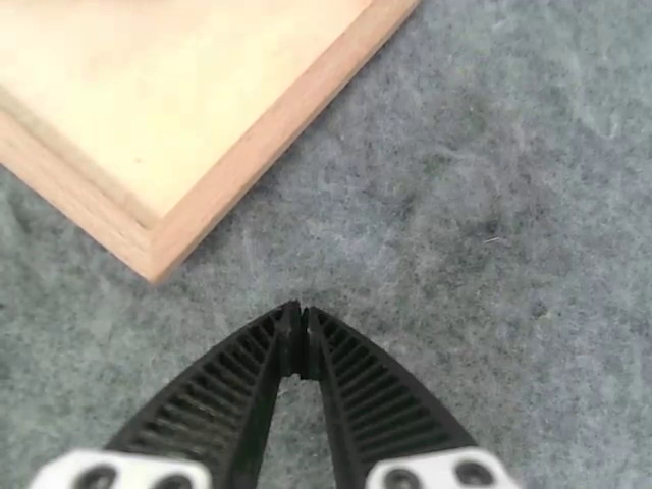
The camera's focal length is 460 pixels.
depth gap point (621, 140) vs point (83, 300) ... 1.5 in
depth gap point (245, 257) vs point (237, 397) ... 1.8 in
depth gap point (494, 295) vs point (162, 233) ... 1.4 in
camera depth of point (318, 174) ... 5.8 in
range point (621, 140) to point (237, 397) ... 6.3 in
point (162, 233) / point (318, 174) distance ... 2.1 in
